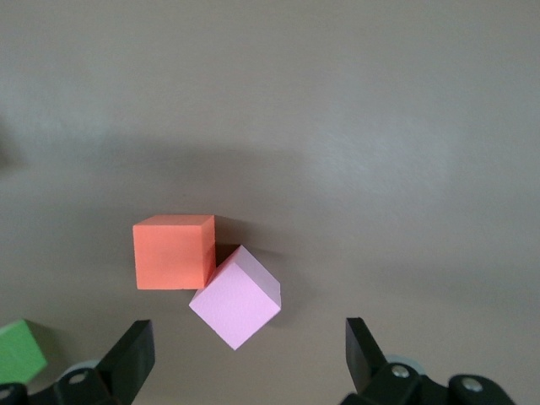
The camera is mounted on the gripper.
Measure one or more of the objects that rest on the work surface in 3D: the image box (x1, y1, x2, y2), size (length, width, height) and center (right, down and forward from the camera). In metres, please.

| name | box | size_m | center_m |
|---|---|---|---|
| orange cube | [133, 215, 216, 289] | [0.064, 0.061, 0.062] | [-0.087, 0.043, 0.321] |
| pink cube | [190, 246, 281, 350] | [0.064, 0.064, 0.064] | [-0.030, 0.086, 0.322] |

